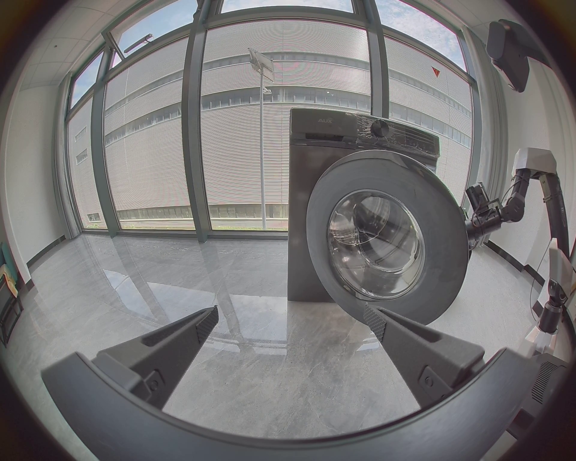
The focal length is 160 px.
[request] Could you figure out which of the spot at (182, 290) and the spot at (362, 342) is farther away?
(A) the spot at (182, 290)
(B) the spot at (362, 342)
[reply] A
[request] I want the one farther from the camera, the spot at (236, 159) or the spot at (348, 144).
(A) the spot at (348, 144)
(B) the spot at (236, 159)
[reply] B
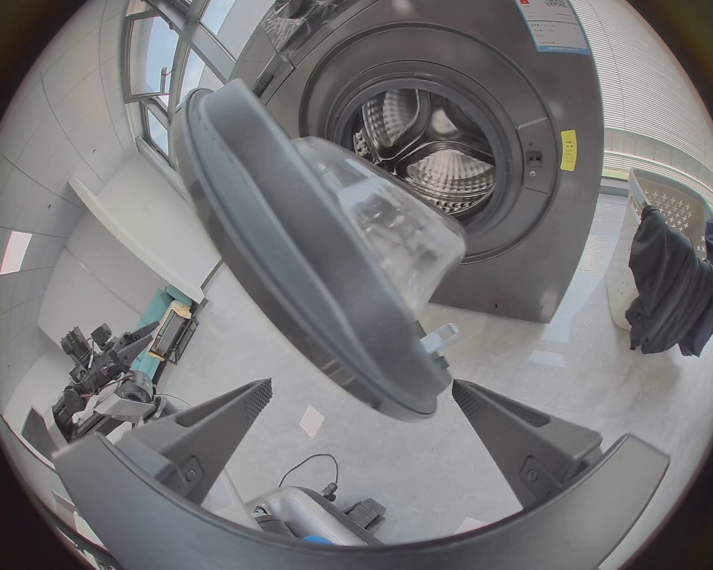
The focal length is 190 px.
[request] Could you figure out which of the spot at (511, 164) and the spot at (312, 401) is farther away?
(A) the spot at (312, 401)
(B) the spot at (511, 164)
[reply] A
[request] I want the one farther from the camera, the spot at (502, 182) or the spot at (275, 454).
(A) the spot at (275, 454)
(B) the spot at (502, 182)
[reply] A
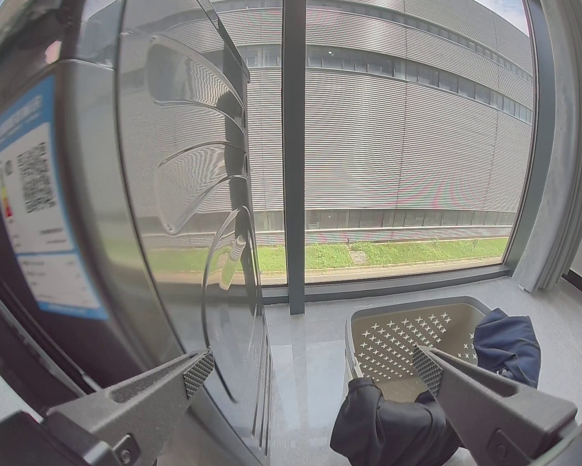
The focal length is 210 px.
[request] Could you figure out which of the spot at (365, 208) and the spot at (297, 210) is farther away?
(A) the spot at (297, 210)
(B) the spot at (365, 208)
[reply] B
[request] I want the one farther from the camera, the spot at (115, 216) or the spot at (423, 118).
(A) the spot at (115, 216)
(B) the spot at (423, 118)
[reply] B
